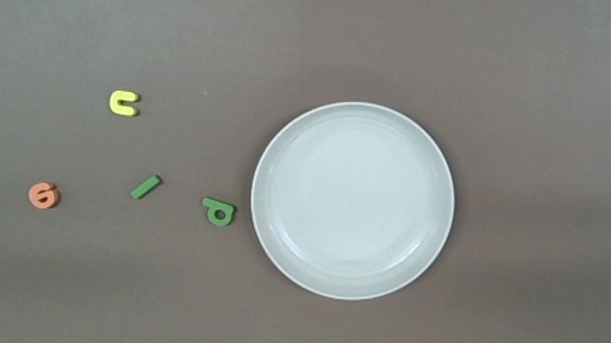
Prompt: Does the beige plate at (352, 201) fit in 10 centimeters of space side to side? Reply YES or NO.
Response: NO.

